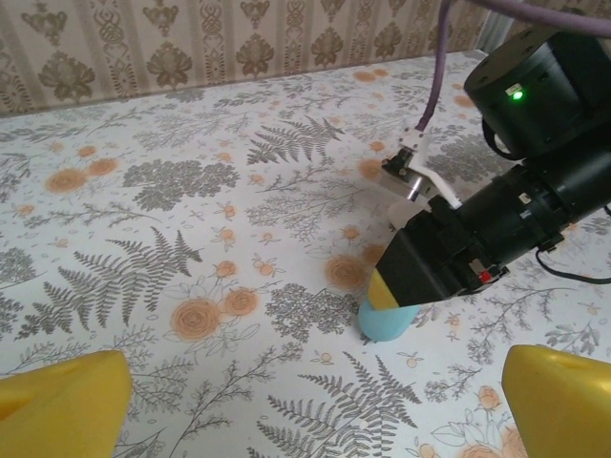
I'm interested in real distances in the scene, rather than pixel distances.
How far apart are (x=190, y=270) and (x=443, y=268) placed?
22.8 centimetres

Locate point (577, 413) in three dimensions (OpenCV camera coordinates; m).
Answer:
(0.052, 0.036, 0.071)

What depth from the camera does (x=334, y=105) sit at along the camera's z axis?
589mm

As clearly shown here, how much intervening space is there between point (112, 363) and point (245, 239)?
0.975 ft

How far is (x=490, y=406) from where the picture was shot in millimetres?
297

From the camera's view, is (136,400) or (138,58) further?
(138,58)

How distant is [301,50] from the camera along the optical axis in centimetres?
66.3

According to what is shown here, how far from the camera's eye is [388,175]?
0.31 metres

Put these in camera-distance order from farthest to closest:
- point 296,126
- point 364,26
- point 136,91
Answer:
point 364,26 → point 136,91 → point 296,126

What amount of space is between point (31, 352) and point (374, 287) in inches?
10.73

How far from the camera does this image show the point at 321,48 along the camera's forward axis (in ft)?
2.23

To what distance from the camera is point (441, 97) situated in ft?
2.12

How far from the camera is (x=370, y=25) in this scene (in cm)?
69.7

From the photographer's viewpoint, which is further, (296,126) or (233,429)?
(296,126)

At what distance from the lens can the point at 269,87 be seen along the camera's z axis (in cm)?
60.7

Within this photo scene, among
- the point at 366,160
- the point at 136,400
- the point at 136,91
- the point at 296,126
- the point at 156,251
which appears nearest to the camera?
the point at 136,400

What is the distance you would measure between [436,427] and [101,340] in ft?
0.90

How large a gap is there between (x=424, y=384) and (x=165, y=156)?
1.257 ft

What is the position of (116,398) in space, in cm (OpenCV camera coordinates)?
(-4.8, 4.2, 9.3)

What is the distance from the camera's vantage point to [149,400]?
274 mm

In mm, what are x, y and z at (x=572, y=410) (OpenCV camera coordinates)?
(52, 36, 72)

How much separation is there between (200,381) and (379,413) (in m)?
0.14
